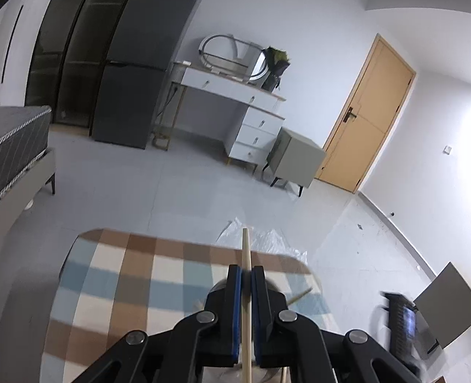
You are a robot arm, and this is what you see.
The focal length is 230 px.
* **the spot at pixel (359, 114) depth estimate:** 2.41 metres
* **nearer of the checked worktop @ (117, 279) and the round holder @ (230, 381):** the round holder
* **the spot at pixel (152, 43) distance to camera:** 1.26 metres
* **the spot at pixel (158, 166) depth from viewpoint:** 1.54 metres
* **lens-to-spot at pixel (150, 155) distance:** 1.66 metres
